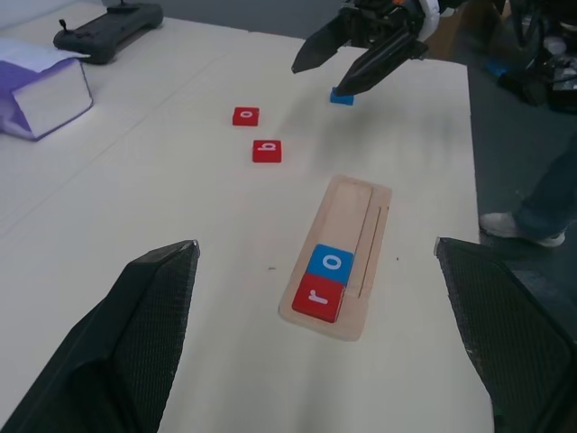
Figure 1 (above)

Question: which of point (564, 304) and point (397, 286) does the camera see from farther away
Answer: Point (397, 286) is farther.

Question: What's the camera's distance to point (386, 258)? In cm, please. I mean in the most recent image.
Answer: 30.1 centimetres.

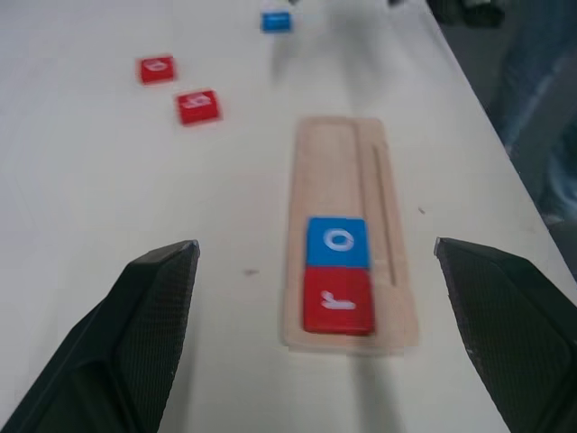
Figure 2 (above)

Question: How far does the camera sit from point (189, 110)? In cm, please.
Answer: About 25.3 centimetres.

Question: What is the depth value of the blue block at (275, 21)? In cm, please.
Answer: Roughly 34.0 centimetres from the viewpoint.

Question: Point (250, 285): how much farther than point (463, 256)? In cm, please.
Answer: That's about 8.3 centimetres.

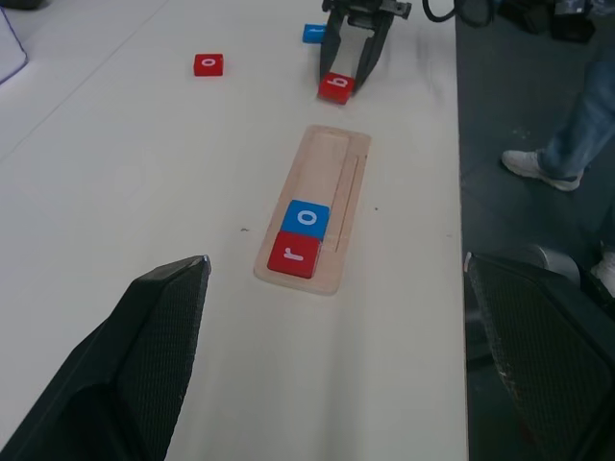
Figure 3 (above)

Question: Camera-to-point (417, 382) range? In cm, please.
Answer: Depth: 23.2 centimetres.

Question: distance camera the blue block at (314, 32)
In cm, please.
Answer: Its depth is about 45.1 centimetres.

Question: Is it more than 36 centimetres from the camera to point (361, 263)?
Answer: no

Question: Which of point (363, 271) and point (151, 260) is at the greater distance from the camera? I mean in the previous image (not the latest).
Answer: The farther one is point (363, 271).

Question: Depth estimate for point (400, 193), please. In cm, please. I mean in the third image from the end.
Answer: That's 36.6 centimetres.

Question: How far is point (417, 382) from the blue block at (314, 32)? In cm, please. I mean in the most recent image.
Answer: It's about 40.4 centimetres.

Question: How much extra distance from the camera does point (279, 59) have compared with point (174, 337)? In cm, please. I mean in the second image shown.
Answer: About 24.0 centimetres.

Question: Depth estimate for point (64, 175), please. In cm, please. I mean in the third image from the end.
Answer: 36.8 centimetres or so.

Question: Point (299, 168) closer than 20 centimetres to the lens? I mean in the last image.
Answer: no

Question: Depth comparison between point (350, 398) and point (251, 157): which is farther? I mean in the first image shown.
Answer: The farther one is point (251, 157).

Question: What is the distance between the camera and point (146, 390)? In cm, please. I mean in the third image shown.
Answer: 6.4 centimetres from the camera.

